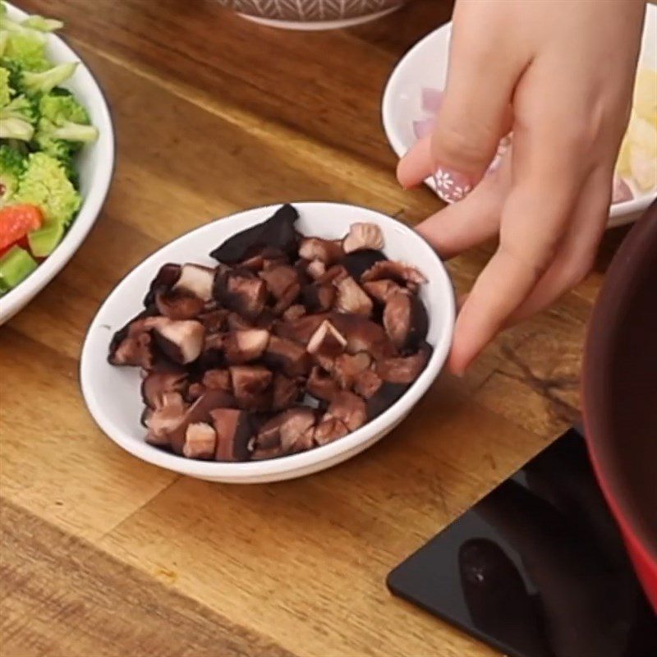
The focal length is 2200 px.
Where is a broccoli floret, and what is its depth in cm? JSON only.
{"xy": [48, 189], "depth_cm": 80.0}
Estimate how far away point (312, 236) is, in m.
0.797
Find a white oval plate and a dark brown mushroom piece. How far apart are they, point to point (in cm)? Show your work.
White oval plate: at (195, 245), depth ≈ 79.2 cm
Dark brown mushroom piece: at (261, 238), depth ≈ 78.0 cm
Difference across the image ≈ 2.4 cm
Depth difference = 79.2 − 78.0 = 1.2 cm
Straight-line distance = √(difference across the image² + depth difference²) = √(2.4² + 1.2²) = 2.7 cm
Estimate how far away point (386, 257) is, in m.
0.783
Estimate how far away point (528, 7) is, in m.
0.643
